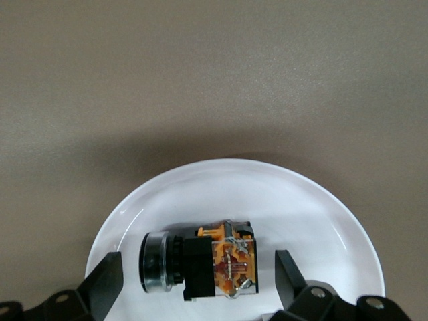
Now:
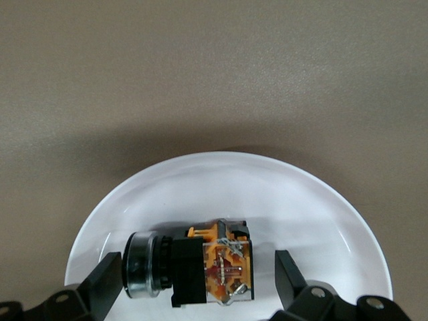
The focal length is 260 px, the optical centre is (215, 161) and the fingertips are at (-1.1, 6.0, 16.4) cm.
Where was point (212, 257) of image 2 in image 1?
[220, 254]
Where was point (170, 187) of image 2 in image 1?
[179, 191]
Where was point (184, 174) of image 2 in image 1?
[192, 180]
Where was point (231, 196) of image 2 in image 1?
[236, 199]
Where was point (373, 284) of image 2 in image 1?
[367, 281]
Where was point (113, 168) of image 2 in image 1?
[128, 174]
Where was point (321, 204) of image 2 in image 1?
[318, 206]
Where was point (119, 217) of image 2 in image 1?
[133, 219]
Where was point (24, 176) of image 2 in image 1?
[46, 182]
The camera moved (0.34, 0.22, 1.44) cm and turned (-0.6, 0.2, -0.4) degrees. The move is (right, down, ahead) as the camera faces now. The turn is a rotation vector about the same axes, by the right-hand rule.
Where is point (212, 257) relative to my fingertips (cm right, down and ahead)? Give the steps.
In image 1: (220, 254)
Lens distortion: small
With the camera's turn undone = (220, 254) rotated by (0.6, -0.2, 0.4) degrees = (218, 251)
Parallax in x = 218 - 212 = 6 px, too small to triangulate
Depth by eye ≈ 13.3 cm
Right of the camera = (x - centre x) * depth / focal length = (212 - 215) * 13.3 / 260 = -0.2 cm
Down from the camera = (y - centre y) * depth / focal length = (257 - 161) * 13.3 / 260 = 4.9 cm
Offset = (right, down, depth) - fingertips = (-0.2, 4.9, 13.3) - (-1.1, 6.0, 16.4) = (0.9, -1.1, -3.1) cm
Would the fingertips close on that exact spot? maybe
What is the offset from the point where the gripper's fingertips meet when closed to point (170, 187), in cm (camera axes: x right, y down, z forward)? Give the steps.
In image 1: (179, 191)
Lens distortion: small
With the camera's turn undone = (179, 191) rotated by (0.6, -0.2, 0.4) degrees = (178, 188)
Parallax in x = 178 - 170 = 8 px, too small to triangulate
Depth by eye ≈ 14.9 cm
Right of the camera = (x - centre x) * depth / focal length = (170 - 215) * 14.9 / 260 = -2.6 cm
Down from the camera = (y - centre y) * depth / focal length = (187 - 161) * 14.9 / 260 = 1.5 cm
Offset = (right, down, depth) - fingertips = (-2.6, 1.5, 14.9) - (-1.1, 6.0, 16.4) = (-1.5, -4.5, -1.5) cm
Would the fingertips close on that exact spot? no
